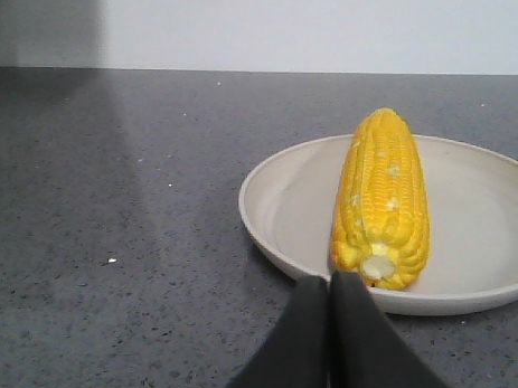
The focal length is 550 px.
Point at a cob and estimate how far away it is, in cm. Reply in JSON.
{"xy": [379, 232], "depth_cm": 26.5}
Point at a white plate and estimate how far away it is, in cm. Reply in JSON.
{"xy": [504, 224], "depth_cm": 33.8}
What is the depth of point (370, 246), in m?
0.266
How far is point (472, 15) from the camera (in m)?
0.640
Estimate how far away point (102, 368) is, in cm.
23.8
